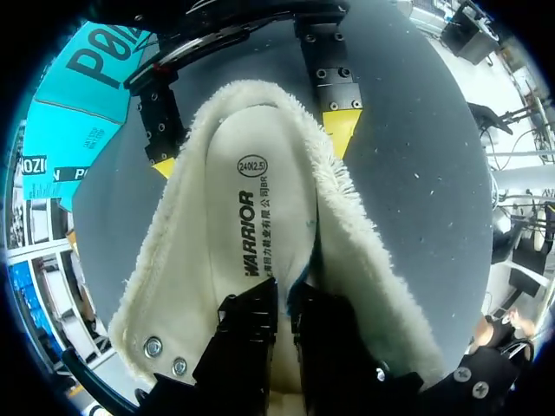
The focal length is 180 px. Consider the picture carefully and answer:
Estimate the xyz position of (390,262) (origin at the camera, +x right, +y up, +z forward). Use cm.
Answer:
(7.5, -3.4, 10.9)

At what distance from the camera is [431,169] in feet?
0.328

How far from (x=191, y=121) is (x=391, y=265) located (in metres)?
0.191

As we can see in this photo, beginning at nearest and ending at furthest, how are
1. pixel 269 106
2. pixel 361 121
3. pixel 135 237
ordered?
pixel 269 106 → pixel 361 121 → pixel 135 237

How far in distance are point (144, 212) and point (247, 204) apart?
0.408 ft

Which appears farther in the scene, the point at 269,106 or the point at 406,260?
the point at 406,260

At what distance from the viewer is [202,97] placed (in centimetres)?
12.3

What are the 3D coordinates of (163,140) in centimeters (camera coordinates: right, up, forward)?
(-6.7, 4.1, 8.0)

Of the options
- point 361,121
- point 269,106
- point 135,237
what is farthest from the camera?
point 135,237

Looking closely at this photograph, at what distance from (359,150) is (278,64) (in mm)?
95

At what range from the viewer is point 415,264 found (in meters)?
0.106

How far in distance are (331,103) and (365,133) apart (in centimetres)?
5.0

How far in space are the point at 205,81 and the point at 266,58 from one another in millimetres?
58

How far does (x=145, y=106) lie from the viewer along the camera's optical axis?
69mm

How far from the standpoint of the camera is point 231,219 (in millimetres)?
97

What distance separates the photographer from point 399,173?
0.105m

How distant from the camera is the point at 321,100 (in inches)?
2.80

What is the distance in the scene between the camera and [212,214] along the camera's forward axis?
0.097 metres

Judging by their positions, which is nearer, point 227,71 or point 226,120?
point 226,120

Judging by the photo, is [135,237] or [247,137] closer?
[247,137]

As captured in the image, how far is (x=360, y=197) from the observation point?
0.358ft

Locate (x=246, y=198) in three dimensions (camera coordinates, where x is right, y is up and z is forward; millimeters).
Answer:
(-19, 8, 94)
